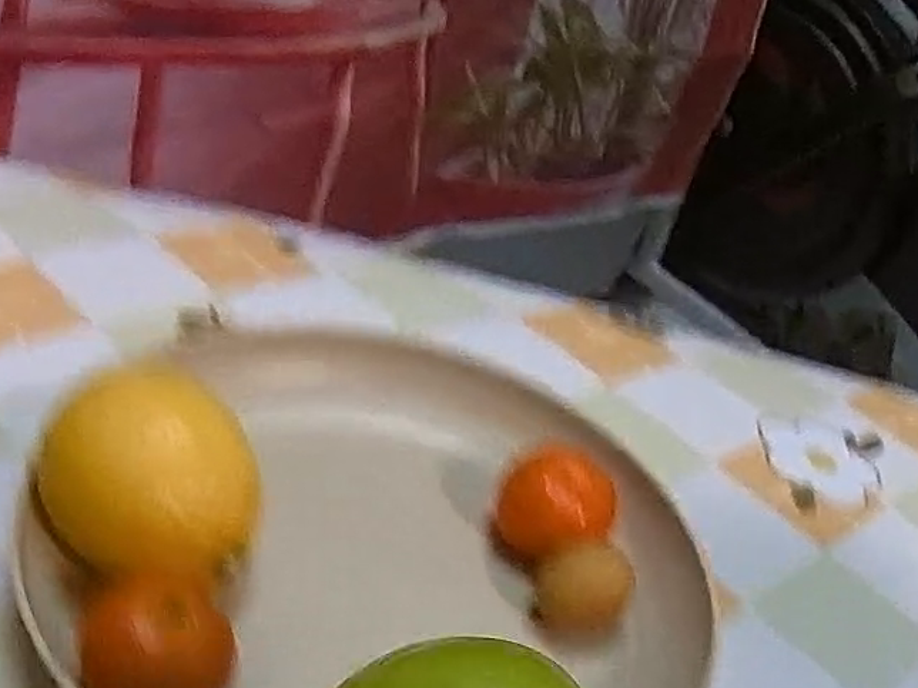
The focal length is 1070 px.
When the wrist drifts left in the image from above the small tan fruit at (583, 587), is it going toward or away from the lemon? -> Toward.
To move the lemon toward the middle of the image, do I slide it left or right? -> Right.
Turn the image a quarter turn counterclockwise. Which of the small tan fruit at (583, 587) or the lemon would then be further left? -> The lemon.
